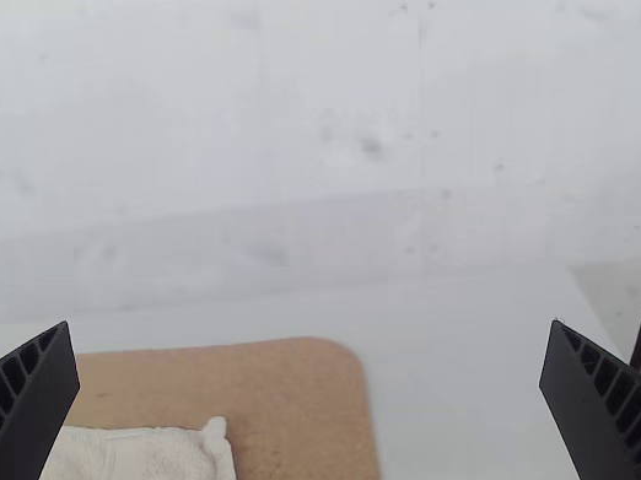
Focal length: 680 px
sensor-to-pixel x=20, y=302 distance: 32.7 inches.
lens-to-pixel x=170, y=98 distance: 27.6 inches.
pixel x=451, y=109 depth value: 28.9 inches.
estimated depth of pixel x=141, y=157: 29.0 inches.
